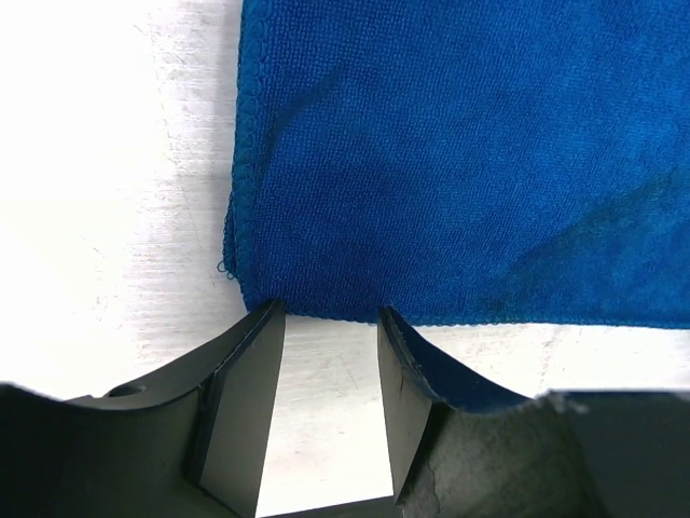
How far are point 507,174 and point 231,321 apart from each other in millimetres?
107

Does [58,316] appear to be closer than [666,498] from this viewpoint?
No

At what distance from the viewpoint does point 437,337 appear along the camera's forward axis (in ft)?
0.59

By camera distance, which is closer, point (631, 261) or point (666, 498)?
point (666, 498)

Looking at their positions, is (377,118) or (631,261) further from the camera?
(631,261)

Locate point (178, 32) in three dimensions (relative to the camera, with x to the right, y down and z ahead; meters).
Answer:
(-0.040, -0.056, 0.102)

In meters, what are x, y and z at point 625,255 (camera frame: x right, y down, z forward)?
(0.116, -0.004, 0.172)

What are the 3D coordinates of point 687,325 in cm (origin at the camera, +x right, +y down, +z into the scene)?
(16.4, 2.9, 19.9)

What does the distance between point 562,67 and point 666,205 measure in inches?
3.08

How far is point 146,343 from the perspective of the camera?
14.8cm

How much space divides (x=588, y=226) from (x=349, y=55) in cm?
11.1

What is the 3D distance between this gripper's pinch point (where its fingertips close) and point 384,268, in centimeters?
2.5

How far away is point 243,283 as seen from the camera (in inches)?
5.48

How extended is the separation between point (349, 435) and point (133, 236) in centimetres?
13.3

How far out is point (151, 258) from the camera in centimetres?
13.1

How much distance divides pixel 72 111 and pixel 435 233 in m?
0.11

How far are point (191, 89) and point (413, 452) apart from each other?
100mm

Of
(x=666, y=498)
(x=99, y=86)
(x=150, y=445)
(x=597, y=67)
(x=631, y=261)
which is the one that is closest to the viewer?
(x=666, y=498)

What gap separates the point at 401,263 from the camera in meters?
0.15

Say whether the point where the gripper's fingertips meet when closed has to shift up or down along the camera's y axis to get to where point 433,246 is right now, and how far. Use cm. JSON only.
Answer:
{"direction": "up", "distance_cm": 2.3}

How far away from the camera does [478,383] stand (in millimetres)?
79

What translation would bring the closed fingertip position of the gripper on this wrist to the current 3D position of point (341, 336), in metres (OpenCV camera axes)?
(0.004, 0.011, 0.017)

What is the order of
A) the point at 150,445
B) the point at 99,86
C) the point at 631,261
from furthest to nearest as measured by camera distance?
1. the point at 631,261
2. the point at 99,86
3. the point at 150,445

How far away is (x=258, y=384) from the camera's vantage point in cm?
11.2

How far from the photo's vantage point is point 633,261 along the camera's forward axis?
175 millimetres

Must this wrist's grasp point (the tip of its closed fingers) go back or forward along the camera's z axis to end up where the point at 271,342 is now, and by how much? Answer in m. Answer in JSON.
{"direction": "back", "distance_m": 0.020}

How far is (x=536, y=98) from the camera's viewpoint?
0.423ft
